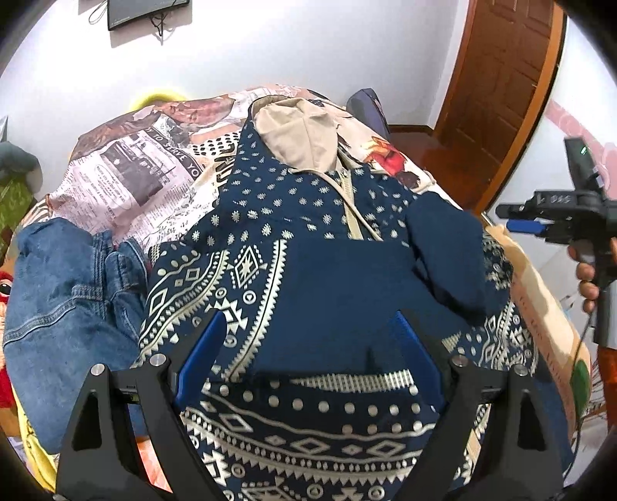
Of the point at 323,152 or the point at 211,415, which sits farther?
the point at 323,152

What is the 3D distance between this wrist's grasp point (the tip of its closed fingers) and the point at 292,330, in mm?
67

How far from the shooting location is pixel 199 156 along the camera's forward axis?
40.0 cm

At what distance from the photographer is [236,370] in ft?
0.50

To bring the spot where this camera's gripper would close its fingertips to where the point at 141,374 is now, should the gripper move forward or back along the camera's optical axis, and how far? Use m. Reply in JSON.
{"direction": "back", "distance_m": 0.073}

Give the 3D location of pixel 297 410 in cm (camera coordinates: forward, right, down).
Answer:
(14.9, -0.9, 12.1)

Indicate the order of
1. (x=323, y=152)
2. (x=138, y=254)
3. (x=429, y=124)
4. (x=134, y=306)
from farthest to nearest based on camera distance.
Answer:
(x=429, y=124)
(x=323, y=152)
(x=138, y=254)
(x=134, y=306)

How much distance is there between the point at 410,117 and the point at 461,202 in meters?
0.91

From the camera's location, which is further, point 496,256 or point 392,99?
point 392,99

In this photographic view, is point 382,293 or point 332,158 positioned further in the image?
point 332,158

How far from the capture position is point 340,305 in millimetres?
209

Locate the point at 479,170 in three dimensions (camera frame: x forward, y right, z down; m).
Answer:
(1.447, 1.360, -0.629)

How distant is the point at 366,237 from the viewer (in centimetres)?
27.7

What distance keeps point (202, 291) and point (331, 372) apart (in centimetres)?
13.8

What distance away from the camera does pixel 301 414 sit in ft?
0.48

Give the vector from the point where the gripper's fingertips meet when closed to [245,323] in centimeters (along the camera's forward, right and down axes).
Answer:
(5.8, -5.3, 2.8)

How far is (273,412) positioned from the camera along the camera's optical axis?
14.8 cm

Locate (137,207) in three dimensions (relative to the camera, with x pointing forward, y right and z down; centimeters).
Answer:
(31.4, -28.4, -7.0)

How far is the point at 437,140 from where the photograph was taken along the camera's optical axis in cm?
172.5

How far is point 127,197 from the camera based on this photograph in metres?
0.30

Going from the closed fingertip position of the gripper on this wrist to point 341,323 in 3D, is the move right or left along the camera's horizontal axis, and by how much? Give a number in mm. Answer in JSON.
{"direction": "right", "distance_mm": 29}

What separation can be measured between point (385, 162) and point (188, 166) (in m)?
0.40

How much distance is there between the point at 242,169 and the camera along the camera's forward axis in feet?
1.03

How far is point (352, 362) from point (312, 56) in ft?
4.67

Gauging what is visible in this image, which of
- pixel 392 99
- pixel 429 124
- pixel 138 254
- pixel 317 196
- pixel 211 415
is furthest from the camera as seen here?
pixel 429 124

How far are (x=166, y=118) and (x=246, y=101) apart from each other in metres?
0.20

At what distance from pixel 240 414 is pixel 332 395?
0.243 feet
